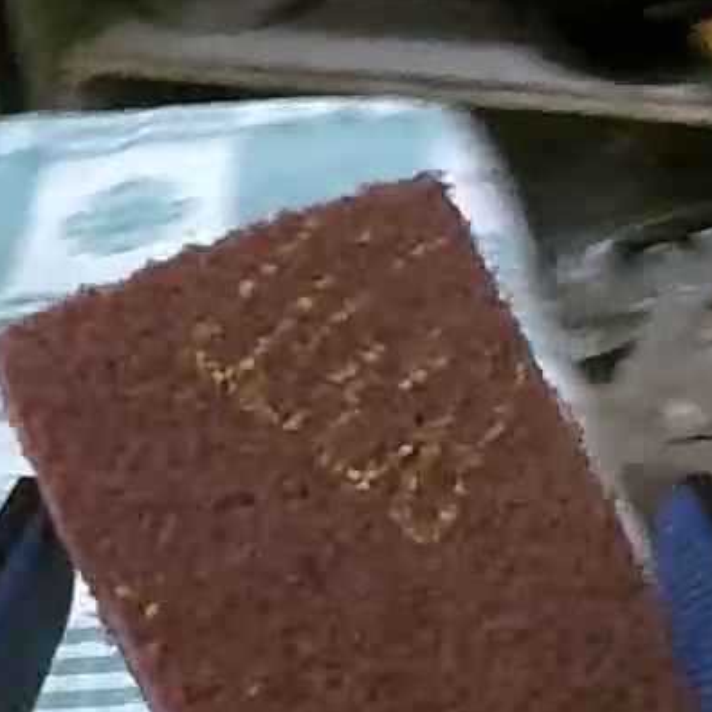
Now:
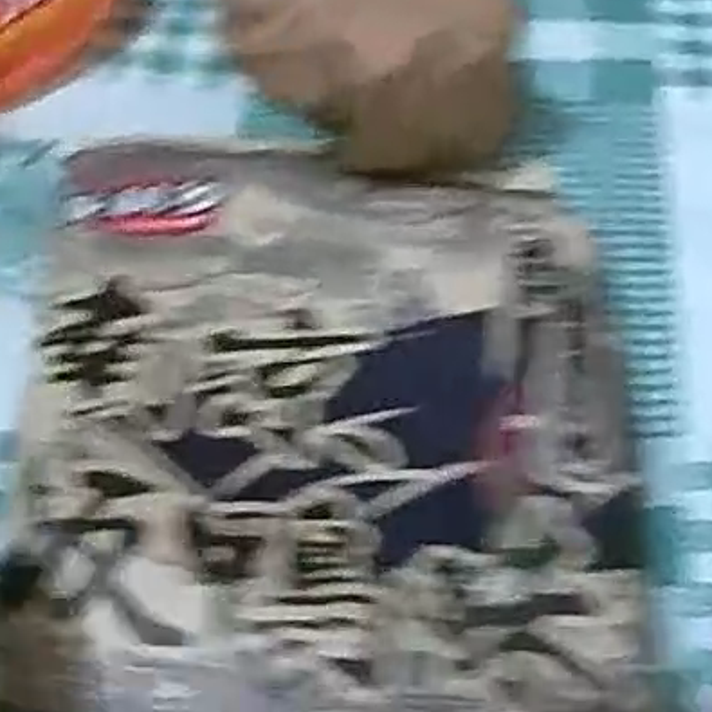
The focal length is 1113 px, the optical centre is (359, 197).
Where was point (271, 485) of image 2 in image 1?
out of view
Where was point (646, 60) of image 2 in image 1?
out of view
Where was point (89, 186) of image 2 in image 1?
out of view
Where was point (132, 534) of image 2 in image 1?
out of view
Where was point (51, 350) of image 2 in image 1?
out of view
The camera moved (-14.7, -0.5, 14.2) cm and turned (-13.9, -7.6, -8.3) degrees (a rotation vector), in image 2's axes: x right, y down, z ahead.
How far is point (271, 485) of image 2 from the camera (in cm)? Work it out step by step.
Match in image 1: out of view, so can't triangulate
Depth: about 14.1 cm
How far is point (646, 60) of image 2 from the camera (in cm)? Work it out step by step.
Match in image 1: out of view, so can't triangulate
Depth: about 22.2 cm
